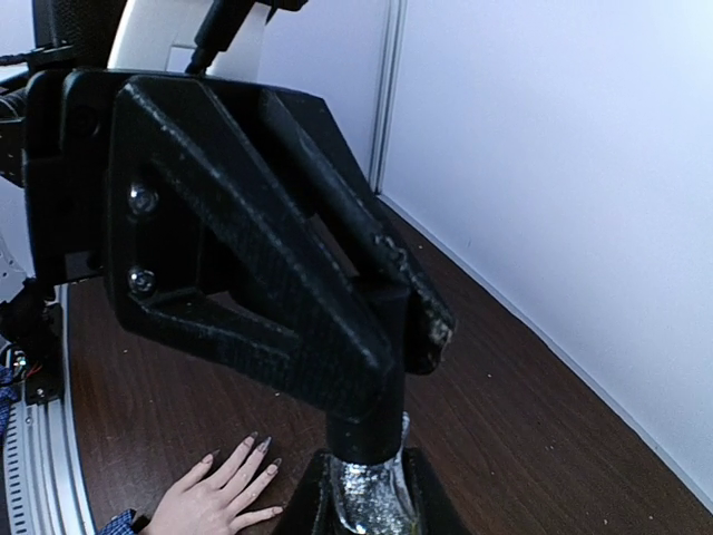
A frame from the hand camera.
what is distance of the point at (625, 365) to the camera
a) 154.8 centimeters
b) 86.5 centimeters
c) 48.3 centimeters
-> c) 48.3 centimeters
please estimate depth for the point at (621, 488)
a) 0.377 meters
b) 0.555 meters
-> a) 0.377 meters
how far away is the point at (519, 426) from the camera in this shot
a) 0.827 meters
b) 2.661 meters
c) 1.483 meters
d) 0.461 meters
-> d) 0.461 meters
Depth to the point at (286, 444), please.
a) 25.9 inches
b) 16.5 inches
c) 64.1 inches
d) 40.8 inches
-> b) 16.5 inches
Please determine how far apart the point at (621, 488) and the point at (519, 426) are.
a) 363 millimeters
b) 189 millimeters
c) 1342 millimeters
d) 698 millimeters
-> b) 189 millimeters
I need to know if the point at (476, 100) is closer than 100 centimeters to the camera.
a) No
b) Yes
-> b) Yes
